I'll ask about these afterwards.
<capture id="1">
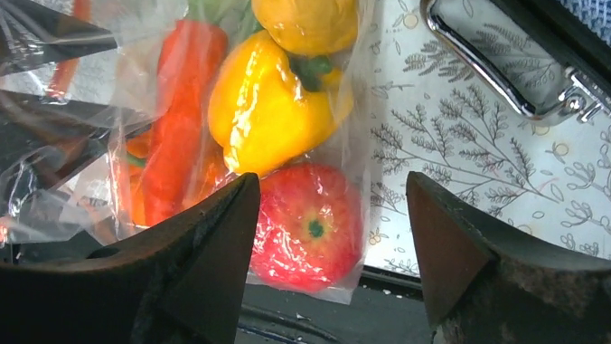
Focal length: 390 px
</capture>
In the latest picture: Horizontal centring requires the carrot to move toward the right.
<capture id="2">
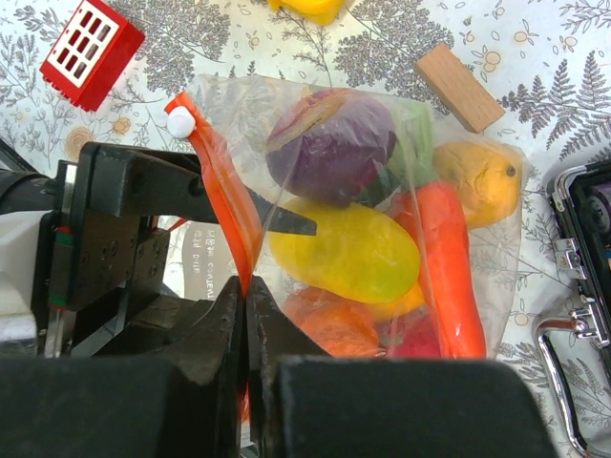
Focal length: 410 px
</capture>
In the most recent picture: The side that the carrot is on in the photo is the right.
